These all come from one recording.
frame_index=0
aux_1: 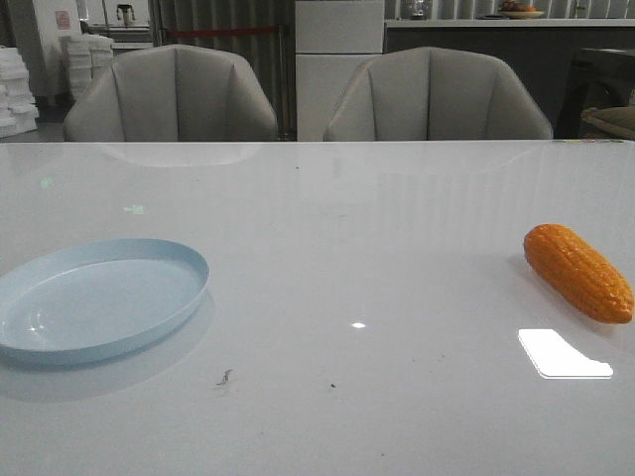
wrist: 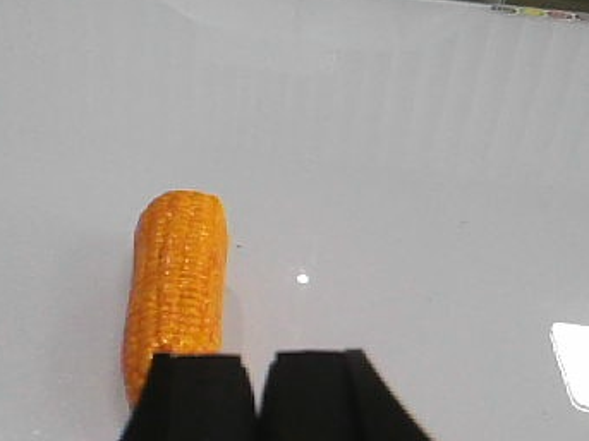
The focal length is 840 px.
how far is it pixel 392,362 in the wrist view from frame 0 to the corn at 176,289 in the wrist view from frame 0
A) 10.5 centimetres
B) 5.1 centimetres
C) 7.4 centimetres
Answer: A
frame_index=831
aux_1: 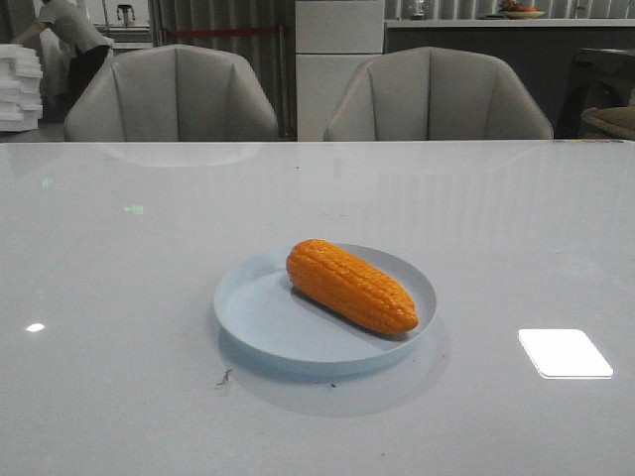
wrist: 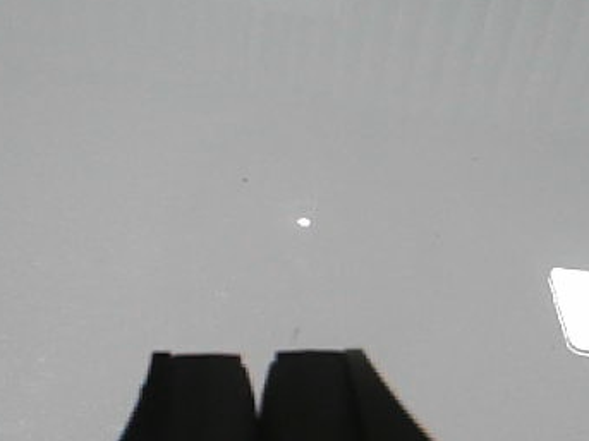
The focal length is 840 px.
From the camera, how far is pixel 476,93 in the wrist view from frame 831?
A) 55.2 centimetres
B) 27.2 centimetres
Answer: A
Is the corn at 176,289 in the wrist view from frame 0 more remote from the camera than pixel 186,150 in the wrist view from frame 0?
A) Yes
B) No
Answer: B
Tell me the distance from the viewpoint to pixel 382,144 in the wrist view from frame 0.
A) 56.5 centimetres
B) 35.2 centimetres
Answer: A
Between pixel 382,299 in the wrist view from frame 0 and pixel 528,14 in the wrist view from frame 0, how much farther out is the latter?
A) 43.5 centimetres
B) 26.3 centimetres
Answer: A
